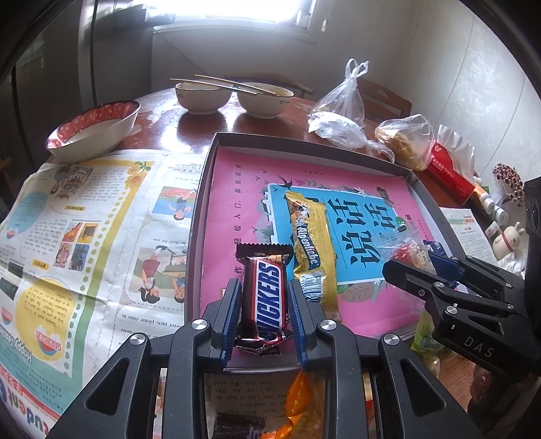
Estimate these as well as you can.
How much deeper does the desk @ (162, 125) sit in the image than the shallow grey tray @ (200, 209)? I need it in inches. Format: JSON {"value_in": 5.8}
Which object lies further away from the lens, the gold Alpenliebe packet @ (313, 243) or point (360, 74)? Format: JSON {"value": "point (360, 74)"}
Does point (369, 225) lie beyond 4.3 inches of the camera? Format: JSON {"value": true}
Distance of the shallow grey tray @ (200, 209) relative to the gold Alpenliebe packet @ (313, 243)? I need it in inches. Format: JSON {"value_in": 3.4}
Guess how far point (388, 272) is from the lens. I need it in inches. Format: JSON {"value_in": 5.3}
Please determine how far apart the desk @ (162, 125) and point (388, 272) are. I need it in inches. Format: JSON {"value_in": 15.0}
